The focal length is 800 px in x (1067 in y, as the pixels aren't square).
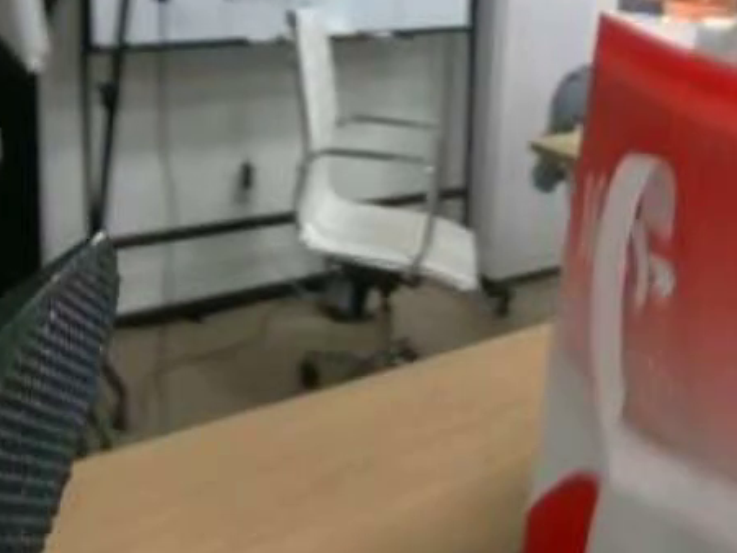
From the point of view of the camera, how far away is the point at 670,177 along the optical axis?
1.282 feet

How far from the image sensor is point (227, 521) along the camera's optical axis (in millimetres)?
564

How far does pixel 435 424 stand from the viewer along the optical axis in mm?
685

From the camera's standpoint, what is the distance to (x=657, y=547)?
17.12 inches

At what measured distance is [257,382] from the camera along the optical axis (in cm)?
239.1

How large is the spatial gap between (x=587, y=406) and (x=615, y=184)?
0.096 meters

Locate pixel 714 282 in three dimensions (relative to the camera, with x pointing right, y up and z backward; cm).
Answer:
(16.4, -0.2, -38.0)

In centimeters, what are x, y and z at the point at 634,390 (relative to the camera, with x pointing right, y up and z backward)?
(14.0, -4.4, -42.7)

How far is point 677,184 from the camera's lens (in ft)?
1.274

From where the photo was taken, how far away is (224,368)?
2415 millimetres

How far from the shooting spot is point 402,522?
22.92 inches

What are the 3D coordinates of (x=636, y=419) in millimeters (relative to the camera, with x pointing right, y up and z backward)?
(141, -55, -428)

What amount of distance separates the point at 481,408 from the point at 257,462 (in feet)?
0.661

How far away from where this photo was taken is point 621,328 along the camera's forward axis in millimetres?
428
